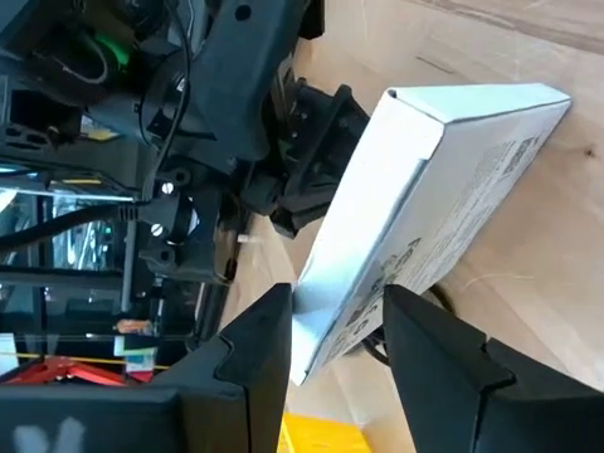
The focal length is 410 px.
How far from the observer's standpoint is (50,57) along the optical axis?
168mm

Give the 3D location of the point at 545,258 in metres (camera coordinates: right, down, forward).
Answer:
(0.090, 0.012, 0.151)

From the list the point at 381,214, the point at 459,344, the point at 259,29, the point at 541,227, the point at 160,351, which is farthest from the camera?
the point at 160,351

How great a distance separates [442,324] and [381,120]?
0.043 meters

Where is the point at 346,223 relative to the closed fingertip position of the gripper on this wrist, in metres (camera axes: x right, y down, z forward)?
(0.002, -0.021, -0.013)

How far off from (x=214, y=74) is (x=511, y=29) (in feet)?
0.426

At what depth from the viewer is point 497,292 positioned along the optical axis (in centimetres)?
16.9

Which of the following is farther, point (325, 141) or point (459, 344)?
point (325, 141)

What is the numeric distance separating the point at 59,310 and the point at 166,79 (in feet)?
12.614

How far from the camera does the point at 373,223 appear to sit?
0.302 feet

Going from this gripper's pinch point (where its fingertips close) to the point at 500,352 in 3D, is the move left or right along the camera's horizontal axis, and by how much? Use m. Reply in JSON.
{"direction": "right", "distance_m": 0.024}

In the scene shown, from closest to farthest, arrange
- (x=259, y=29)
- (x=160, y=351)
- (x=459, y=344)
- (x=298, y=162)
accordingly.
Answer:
(x=459, y=344) → (x=259, y=29) → (x=298, y=162) → (x=160, y=351)

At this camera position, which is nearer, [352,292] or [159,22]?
[352,292]

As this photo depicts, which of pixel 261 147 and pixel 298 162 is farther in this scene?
pixel 298 162

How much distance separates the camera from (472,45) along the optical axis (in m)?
0.194

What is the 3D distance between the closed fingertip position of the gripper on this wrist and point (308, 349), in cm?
1.5

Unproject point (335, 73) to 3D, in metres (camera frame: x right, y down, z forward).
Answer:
(0.027, -0.123, 0.329)

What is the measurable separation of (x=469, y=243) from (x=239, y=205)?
4.26 inches

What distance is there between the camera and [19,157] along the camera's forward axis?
439 millimetres

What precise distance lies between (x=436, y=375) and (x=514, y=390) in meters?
0.019

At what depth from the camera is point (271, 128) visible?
169mm

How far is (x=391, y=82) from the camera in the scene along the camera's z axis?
255mm

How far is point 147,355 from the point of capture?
7.786 ft

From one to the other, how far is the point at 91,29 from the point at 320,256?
14.8 centimetres

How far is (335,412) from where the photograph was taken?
281 millimetres

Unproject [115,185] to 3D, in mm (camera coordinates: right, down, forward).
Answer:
(-214, -47, 462)

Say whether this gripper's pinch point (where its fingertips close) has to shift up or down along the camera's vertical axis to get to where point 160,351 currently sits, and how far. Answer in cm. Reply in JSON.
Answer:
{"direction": "down", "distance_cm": 72.4}
